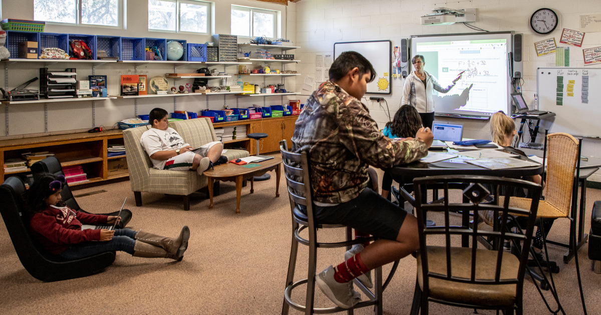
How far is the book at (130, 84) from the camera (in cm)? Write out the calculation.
Edge pixels: (129, 74), (129, 95)
Physical size ≈ 25.6 cm
Apparent size = 95 − 74 = 21 px
Focal length ≈ 480 px
Depth = focal length × physical size ÷ apparent size = 480 × 25.6 ÷ 21 = 585.1 cm
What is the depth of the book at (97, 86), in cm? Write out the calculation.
Edge pixels: (96, 75), (96, 96)
Physical size ≈ 25.6 cm
Apparent size = 96 − 75 = 21 px
Depth = focal length × physical size ÷ apparent size = 480 × 25.6 ÷ 21 = 585.1 cm
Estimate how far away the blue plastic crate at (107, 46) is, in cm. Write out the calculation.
Edge pixels: (96, 47), (120, 47)
Physical size ≈ 29.7 cm
Apparent size = 120 − 96 = 24 px
Depth = focal length × physical size ÷ apparent size = 480 × 29.7 ÷ 24 = 594.0 cm
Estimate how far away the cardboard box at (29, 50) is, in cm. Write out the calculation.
Edge pixels: (17, 49), (38, 49)
Physical size ≈ 21.1 cm
Apparent size = 38 − 17 = 21 px
Depth = focal length × physical size ÷ apparent size = 480 × 21.1 ÷ 21 = 482.3 cm
